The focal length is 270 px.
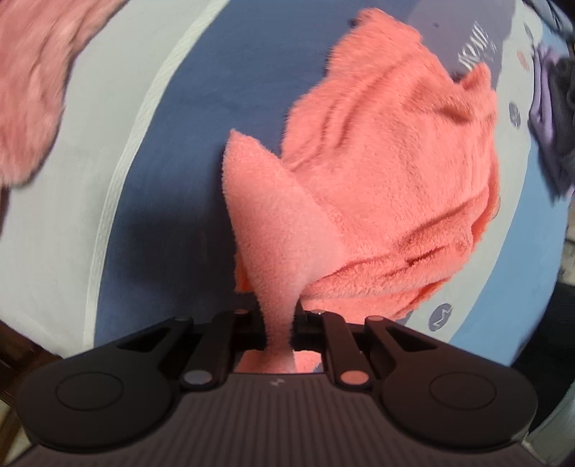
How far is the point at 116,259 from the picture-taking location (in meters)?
0.16

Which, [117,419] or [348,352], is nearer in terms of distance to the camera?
[117,419]

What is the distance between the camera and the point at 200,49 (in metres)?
0.14

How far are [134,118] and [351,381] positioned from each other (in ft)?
0.58

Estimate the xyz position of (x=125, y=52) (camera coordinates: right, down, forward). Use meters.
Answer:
(-0.101, -0.120, 0.123)

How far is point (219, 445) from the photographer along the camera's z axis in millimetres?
41

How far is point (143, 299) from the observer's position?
6.70 inches

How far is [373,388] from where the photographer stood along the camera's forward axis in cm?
6.0

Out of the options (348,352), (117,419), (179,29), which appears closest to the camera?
(117,419)

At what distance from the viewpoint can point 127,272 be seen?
0.536 feet

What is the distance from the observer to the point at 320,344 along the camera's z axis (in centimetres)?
9.4

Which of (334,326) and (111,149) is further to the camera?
(111,149)

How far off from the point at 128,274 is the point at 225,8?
201mm

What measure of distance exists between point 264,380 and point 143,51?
0.19 metres

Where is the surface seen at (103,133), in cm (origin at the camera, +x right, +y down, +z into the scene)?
(-11.2, -6.5, 13.4)

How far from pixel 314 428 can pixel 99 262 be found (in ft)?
0.57

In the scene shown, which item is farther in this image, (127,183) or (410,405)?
(127,183)

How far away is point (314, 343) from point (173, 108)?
155 millimetres

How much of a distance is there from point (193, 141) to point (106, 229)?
8.2cm

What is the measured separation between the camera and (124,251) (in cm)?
15.9

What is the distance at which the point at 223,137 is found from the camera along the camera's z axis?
0.16 meters

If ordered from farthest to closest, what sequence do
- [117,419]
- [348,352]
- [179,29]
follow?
1. [179,29]
2. [348,352]
3. [117,419]

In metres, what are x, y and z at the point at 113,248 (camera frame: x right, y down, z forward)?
(-0.113, 0.008, 0.157)
